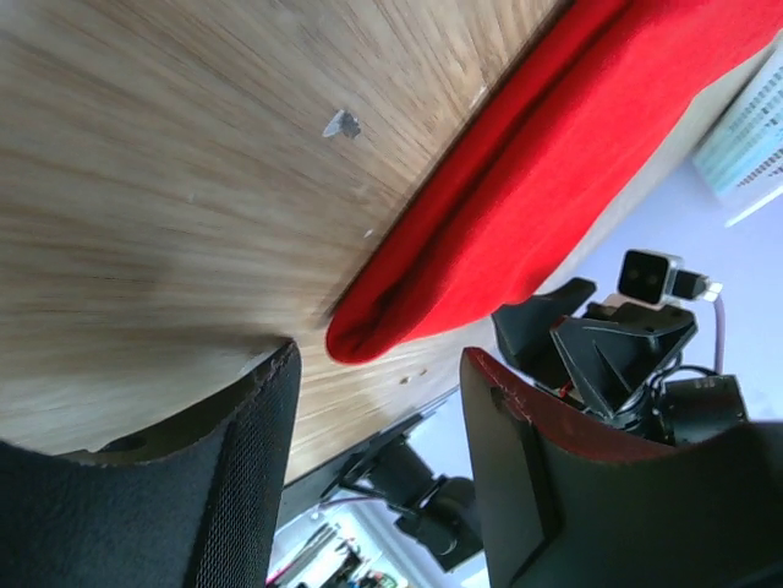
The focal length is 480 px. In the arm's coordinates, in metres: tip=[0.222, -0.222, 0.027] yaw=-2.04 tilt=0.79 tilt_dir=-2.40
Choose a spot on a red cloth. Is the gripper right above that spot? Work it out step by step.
Red cloth: pixel (589, 107)
Spot straight below the gripper: (373, 346)
Gap right in the image ≈ 0.073 m
Gap up in the image ≈ 0.053 m
Image right, in the arm's axes = (cos(yaw), sin(yaw)) = (cos(-2.04), sin(-2.04)) = (-0.452, -0.892)
Image up, in the arm's axes = (-sin(yaw), cos(yaw)) = (0.892, -0.452)
Move = gap right * image right + gap up * image up = 0.073 * (-0.452, -0.892) + 0.053 * (0.892, -0.452) = (0.014, -0.089) m
Goal = tip + move = (0.222, -0.222) + (0.014, -0.089) = (0.236, -0.311) m
Distance to move = sqrt(0.014^2 + (-0.089)^2) = 0.090 m
Lined up (within 0.02 m)? 0.090 >= 0.02, so no
